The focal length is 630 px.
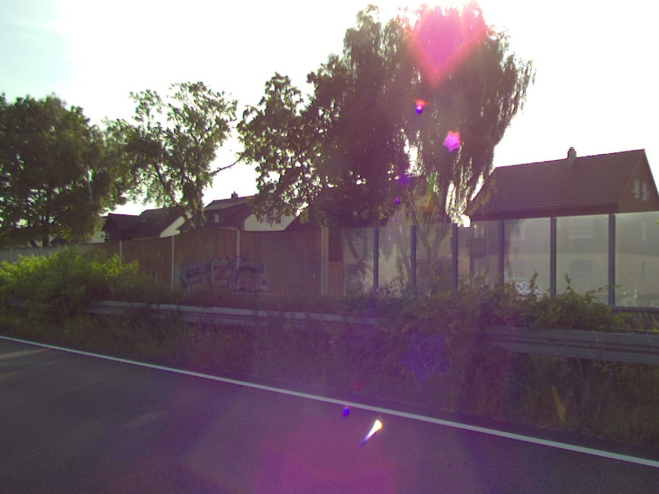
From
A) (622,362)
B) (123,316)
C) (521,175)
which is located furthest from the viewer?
(521,175)

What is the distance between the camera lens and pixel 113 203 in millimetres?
63115

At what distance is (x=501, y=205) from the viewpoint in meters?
45.0

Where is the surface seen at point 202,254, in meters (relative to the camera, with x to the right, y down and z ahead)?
(-6.60, 0.38, 33.53)

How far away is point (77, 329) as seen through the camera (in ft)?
44.0

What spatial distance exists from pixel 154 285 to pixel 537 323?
8.87 metres

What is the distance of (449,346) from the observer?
762cm

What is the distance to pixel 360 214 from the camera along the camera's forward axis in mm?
32855

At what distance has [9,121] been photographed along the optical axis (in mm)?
57765

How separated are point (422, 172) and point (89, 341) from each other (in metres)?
19.1

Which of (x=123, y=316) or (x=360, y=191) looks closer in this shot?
(x=123, y=316)

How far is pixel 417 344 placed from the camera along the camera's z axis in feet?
26.5

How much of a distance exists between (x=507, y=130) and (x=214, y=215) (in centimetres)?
4741

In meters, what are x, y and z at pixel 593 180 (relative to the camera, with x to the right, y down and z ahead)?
(18.15, -4.42, 41.74)

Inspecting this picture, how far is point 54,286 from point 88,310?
0.91 m

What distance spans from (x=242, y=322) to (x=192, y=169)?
1281 inches

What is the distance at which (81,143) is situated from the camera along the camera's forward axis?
2317 inches

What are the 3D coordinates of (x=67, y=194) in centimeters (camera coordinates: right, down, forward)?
(-2358, -461, 5881)

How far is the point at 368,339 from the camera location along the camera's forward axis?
8.36 m

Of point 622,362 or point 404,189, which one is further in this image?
point 404,189

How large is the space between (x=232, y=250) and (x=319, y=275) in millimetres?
6427

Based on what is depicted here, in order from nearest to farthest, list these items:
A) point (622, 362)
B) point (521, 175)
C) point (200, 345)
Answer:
point (622, 362), point (200, 345), point (521, 175)

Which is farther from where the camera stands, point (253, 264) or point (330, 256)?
point (253, 264)
